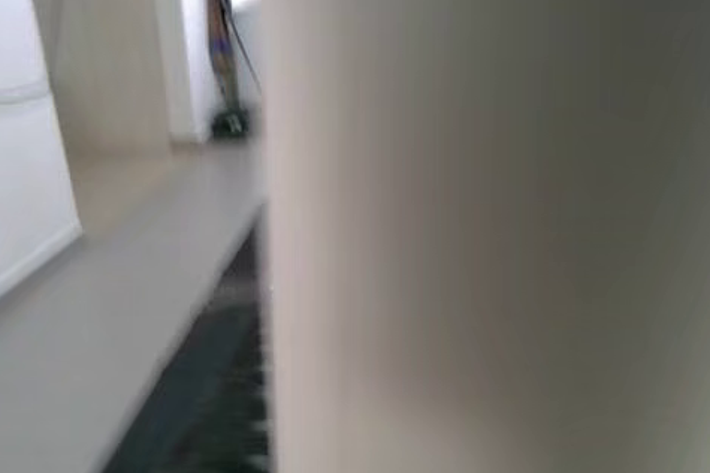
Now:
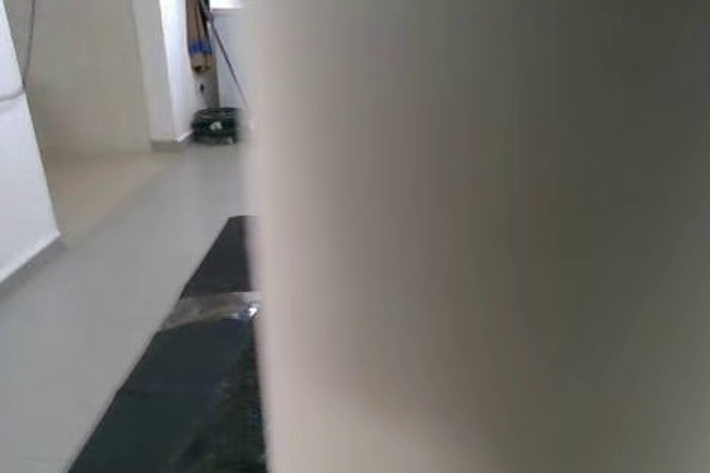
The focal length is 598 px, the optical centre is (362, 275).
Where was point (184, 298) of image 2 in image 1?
[222, 287]
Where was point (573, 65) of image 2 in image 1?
out of view
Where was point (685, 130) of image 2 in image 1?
out of view
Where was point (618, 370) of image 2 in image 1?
out of view
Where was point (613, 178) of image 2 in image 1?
out of view
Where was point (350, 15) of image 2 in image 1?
out of view
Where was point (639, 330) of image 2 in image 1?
out of view
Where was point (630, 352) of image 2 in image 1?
out of view
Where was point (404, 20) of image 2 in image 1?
out of view
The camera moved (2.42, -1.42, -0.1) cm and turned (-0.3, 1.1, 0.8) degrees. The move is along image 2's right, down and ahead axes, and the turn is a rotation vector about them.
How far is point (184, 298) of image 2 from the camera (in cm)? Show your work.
In image 1: (222, 287)
Lens distortion: small
With the camera's turn undone = (222, 287) rotated by (0.3, -1.1, -0.8) degrees = (210, 286)
Disparity in x = 210 - 184 = 26 px
Pixels from centre = 210 - 362 = -152 px
Depth = (focal length * move right - pixels from centre * move ahead) / disparity = (598 * 2.42 - (-152) * (-0.1)) / 26 = (1447.16 - 15.2) / 26 = 1431.96 / 26 = 55.1 cm
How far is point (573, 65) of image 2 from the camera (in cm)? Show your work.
In image 1: out of view, so can't triangulate
Estimated depth ~ 4.3 cm
